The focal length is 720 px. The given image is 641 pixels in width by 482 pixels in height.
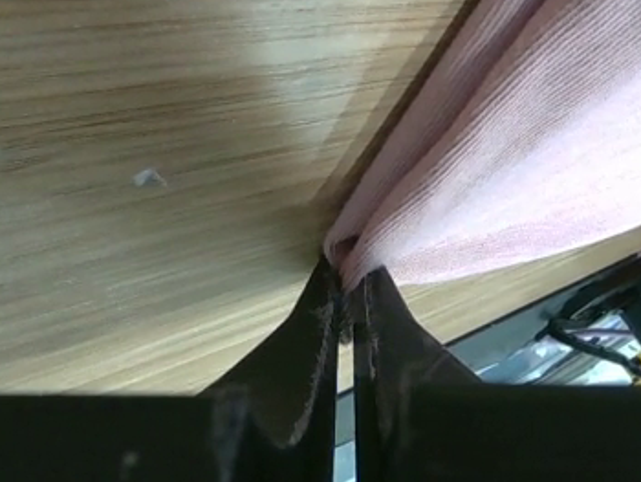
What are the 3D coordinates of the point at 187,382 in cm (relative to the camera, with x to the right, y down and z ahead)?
(-3.1, 3.3, 17.6)

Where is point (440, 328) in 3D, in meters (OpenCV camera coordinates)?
(0.050, 0.036, 0.299)

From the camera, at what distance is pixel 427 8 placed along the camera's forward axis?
8.4 centimetres

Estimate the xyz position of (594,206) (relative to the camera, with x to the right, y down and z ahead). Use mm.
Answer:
(76, -10, 195)

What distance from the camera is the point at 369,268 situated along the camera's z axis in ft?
0.449

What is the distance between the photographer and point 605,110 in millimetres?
131

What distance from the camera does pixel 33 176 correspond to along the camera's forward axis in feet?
0.254

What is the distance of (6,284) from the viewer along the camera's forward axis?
0.309 feet

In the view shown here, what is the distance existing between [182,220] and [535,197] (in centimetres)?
8.9

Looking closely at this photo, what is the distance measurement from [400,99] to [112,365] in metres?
0.076

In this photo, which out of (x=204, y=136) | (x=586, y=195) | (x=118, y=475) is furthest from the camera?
(x=586, y=195)

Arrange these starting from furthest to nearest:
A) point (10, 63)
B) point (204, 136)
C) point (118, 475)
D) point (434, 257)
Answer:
point (434, 257), point (204, 136), point (10, 63), point (118, 475)

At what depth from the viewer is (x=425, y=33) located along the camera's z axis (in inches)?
3.53

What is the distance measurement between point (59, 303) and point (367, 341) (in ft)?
0.146

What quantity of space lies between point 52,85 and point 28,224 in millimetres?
24

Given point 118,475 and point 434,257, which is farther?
point 434,257

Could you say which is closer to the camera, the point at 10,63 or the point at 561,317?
the point at 10,63

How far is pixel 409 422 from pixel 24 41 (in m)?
0.045

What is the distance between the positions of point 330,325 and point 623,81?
0.067 metres

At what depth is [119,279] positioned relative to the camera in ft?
0.359

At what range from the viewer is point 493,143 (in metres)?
0.118

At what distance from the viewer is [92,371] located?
0.449 ft

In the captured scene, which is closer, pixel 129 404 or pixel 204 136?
pixel 129 404
